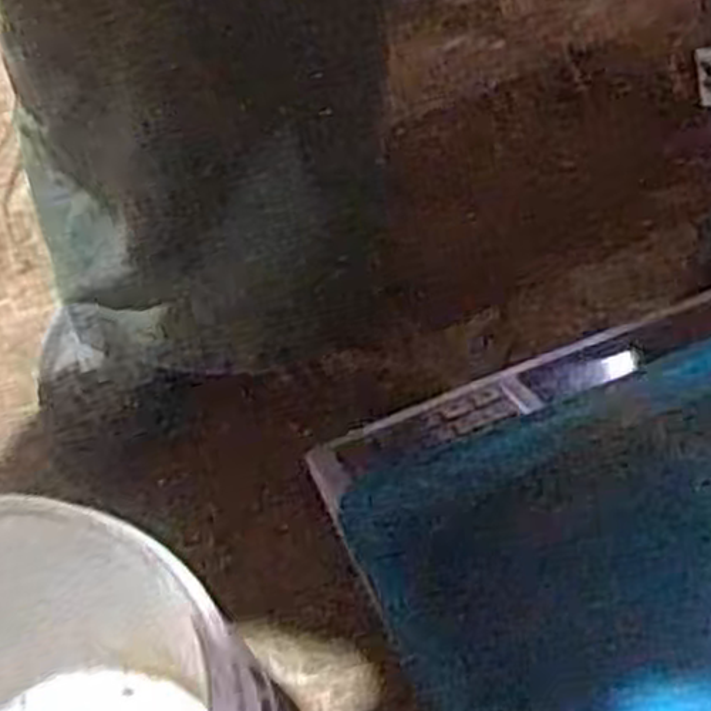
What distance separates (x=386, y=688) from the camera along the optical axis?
0.650 metres

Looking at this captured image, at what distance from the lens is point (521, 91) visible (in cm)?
93.8

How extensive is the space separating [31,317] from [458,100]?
387 millimetres

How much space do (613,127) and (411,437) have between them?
382 millimetres

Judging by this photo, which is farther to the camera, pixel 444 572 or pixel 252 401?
pixel 252 401

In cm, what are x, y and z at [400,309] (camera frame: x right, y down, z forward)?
(3.2, -3.3, 79.5)

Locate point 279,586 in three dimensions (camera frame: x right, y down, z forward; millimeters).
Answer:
(-46, 140, 668)

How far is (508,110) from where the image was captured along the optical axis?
92.6 centimetres

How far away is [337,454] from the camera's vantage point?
668 mm

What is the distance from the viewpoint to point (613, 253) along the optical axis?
2.769 ft

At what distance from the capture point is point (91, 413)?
0.706 meters

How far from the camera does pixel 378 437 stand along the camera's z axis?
2.223 feet

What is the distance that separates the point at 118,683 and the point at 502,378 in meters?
0.301

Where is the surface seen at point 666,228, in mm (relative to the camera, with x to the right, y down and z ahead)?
(238, -97, 848)

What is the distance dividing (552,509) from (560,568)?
3.7cm

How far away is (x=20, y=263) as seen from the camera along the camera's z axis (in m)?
0.856

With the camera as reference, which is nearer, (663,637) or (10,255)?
(663,637)

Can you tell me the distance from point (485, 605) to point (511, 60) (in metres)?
0.545

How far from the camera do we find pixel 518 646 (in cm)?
54.9

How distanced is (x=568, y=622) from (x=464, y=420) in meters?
0.164

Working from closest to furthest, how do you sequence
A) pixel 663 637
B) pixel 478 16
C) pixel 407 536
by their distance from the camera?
pixel 663 637 → pixel 407 536 → pixel 478 16

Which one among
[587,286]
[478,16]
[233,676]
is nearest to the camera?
[233,676]
